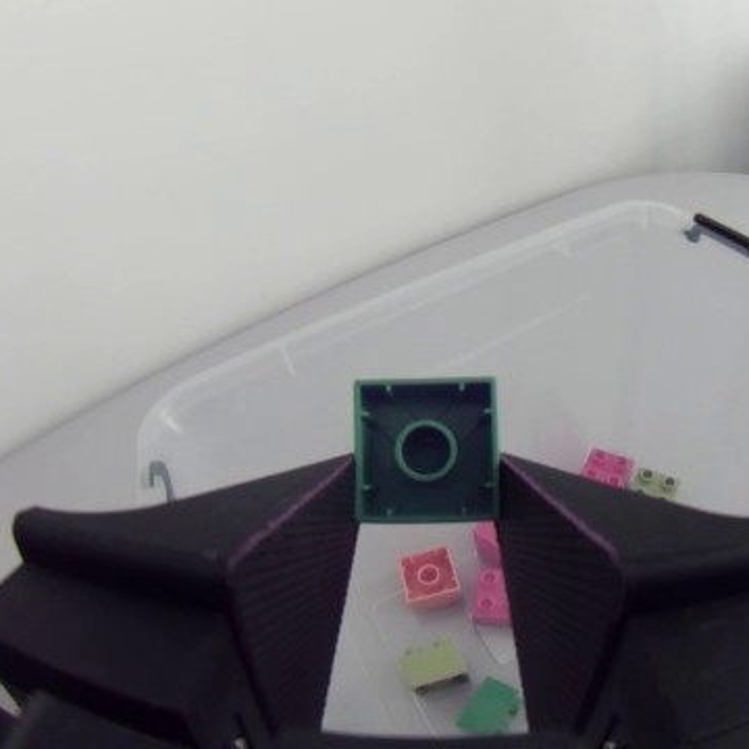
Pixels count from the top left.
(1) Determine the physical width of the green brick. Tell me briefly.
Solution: Close to 1.2 inches.
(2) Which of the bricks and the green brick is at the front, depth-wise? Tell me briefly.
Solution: Pretty sure it's the green brick.
